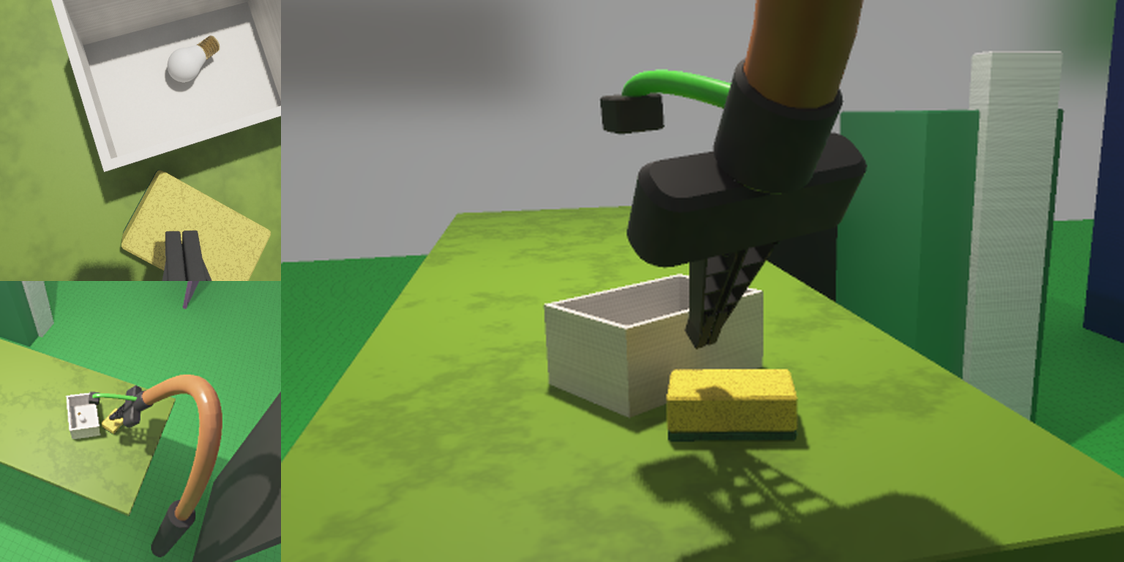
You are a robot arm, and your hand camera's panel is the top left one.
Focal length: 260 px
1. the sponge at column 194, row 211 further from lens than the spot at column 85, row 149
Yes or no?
no
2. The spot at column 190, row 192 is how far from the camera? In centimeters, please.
About 16.8 cm.
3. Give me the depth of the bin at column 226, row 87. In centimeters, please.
Its depth is about 20.3 cm.
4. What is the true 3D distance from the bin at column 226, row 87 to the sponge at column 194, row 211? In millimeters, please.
Just about 102 mm.
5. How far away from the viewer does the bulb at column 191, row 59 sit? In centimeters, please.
Maybe 17.8 cm.
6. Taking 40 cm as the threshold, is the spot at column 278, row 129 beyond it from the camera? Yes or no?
no
